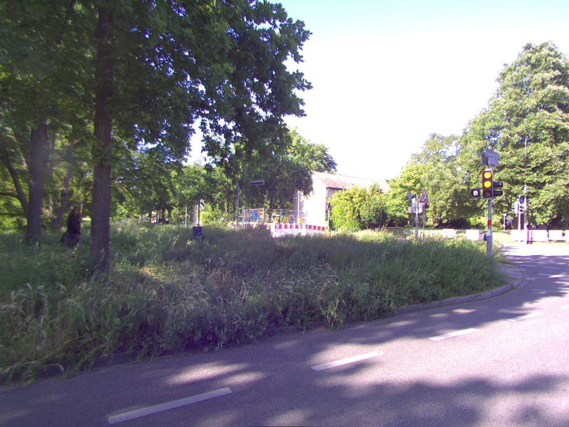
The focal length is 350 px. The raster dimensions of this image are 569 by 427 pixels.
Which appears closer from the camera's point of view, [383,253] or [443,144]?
[383,253]

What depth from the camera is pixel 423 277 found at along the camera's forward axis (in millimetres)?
6763

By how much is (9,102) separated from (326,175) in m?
55.9

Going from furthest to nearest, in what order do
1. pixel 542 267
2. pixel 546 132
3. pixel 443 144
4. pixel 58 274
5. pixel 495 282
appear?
pixel 443 144, pixel 546 132, pixel 542 267, pixel 495 282, pixel 58 274

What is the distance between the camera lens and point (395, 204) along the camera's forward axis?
48607 mm

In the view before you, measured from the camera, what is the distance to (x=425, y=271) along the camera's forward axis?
7042mm

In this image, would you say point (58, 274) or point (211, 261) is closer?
point (58, 274)

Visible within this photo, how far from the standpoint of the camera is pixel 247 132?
6.84 m

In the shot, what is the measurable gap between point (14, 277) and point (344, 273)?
5372 millimetres

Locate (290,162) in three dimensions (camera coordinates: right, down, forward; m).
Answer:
(0.51, -4.50, 32.20)

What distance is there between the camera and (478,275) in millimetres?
8454

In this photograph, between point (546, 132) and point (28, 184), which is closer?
point (28, 184)

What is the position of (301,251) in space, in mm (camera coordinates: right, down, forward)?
(391, 843, 8205)

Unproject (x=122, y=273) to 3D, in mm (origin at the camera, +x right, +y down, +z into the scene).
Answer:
(-2796, 1001, 6052)

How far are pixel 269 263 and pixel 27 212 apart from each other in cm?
956

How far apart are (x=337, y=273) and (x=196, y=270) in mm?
2648

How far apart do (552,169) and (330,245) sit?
26735 mm

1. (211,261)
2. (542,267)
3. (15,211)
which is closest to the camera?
(211,261)

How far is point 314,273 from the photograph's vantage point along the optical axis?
6.99 m

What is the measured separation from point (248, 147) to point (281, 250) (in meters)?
2.57

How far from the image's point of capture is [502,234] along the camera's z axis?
103ft

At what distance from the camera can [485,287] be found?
7.69 meters

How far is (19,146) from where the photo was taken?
1703 centimetres
